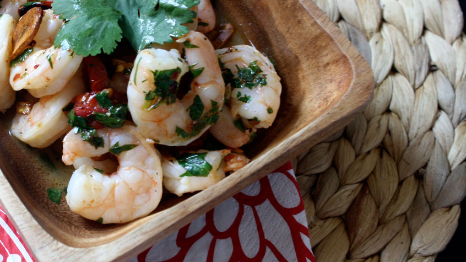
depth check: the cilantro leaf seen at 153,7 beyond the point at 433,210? No
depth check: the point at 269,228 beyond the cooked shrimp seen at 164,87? Yes
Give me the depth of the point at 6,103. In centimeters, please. 30.6 centimeters
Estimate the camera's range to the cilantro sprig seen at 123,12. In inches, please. 11.8 inches
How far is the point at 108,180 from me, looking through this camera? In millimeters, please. 277 millimeters
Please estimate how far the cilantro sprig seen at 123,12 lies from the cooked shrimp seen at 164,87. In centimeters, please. 4.4 centimeters
